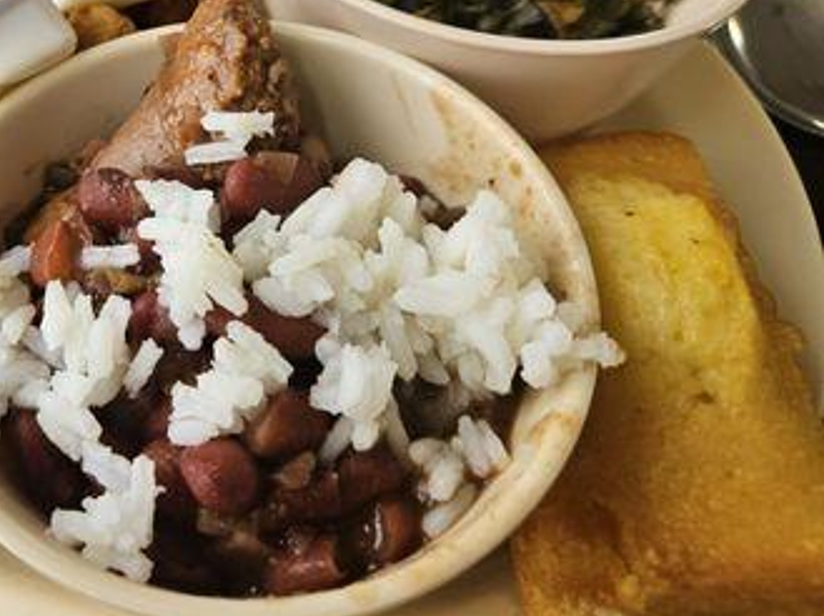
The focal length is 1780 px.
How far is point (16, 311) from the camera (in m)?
0.320
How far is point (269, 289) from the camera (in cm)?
30.7
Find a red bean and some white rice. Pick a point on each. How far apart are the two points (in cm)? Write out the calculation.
Red bean: at (271, 329), depth ≈ 30.4 cm
White rice: at (294, 274), depth ≈ 30.5 cm
Difference across the image ≈ 1.0 cm
Depth difference = 30.5 - 30.4 = 0.1 cm
Total distance = sqrt(difference across the image^2 + depth difference^2) = sqrt(1.0^2 + 0.1^2) = 1.0 cm
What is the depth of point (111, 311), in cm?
30.7
